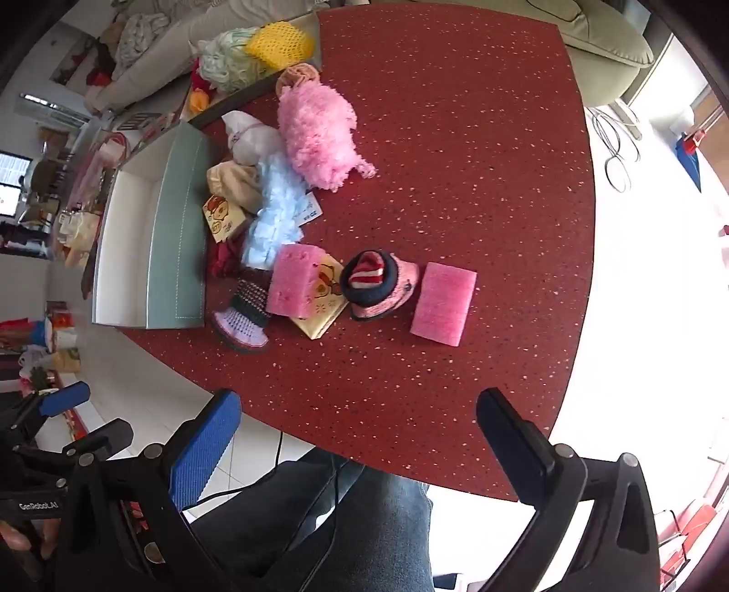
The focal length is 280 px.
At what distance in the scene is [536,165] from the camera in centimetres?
23.2

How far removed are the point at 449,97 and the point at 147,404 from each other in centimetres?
181.7

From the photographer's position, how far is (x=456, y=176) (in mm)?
260

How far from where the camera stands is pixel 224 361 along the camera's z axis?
336mm

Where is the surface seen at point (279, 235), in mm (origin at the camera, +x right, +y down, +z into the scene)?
(-81, -79, 277)

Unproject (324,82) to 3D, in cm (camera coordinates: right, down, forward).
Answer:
(-4.9, -33.6, 30.8)

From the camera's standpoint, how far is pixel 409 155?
0.27 metres

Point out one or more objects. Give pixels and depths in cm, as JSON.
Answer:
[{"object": "red table", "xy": [455, 181], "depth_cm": 26.0}]

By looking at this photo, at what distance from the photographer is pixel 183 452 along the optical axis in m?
0.07

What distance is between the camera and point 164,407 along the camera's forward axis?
115.9 cm

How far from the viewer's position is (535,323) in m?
0.24

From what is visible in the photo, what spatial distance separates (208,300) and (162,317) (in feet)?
0.26

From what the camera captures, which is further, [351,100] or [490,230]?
[351,100]

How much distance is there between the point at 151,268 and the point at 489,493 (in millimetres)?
461

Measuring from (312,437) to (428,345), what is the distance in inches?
6.66

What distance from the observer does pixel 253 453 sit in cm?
97.5

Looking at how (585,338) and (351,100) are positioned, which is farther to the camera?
(351,100)
